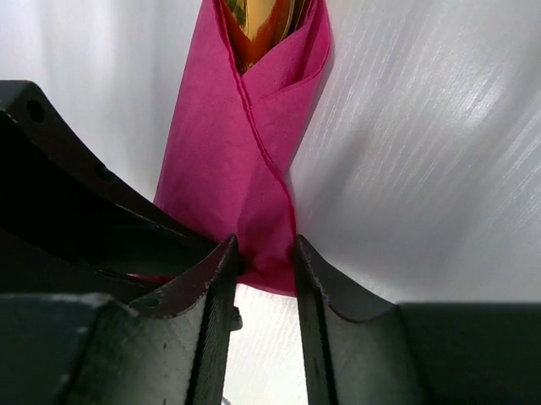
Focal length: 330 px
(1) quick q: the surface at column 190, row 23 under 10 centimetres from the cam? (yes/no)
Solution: no
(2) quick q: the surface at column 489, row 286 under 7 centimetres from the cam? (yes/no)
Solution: no
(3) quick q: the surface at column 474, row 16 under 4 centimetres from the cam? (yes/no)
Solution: no
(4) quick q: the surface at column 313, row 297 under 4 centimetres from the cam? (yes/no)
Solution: no
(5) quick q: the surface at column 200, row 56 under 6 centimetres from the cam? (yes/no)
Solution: no
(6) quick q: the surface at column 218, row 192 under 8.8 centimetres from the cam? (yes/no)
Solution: no
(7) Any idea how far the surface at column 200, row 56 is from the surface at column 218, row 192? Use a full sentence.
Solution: The distance from the surface at column 200, row 56 to the surface at column 218, row 192 is 5.8 centimetres.
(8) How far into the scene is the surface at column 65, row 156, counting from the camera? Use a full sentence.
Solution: From the viewpoint of this photo, the surface at column 65, row 156 is 12.2 centimetres away.
